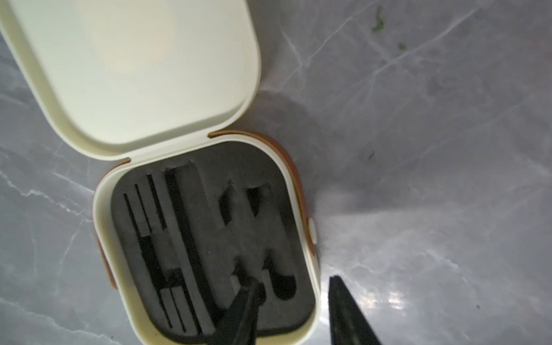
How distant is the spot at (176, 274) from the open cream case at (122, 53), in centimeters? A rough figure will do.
11
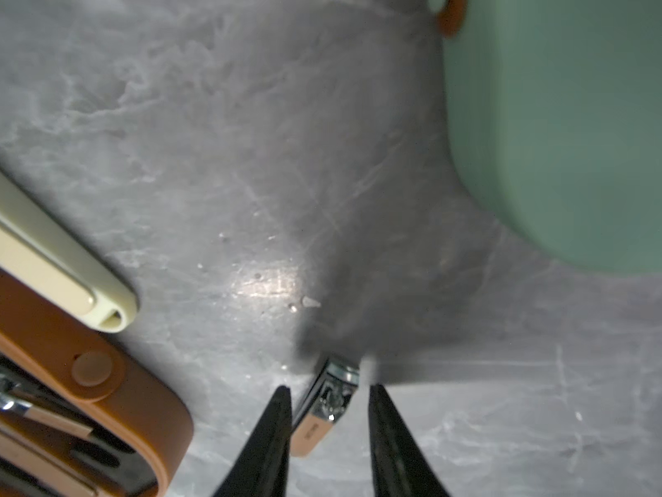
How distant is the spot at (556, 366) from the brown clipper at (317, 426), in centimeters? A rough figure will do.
9
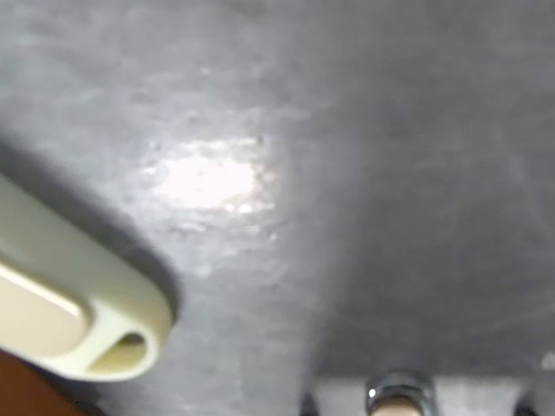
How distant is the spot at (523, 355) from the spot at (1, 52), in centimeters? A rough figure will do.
9
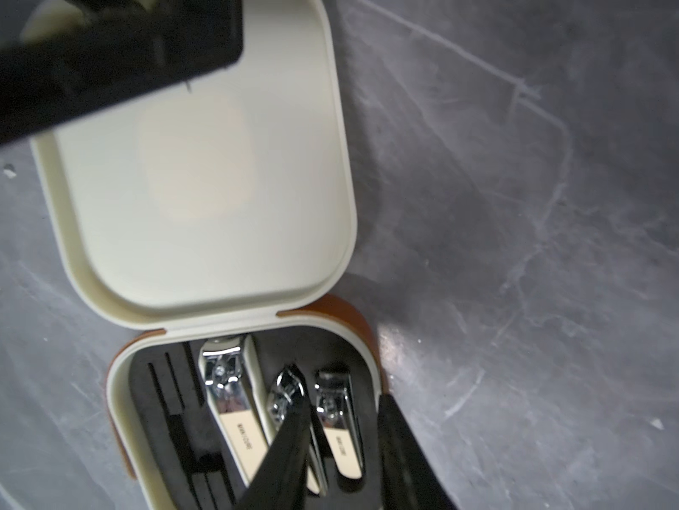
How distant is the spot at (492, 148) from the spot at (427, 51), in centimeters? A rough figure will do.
4
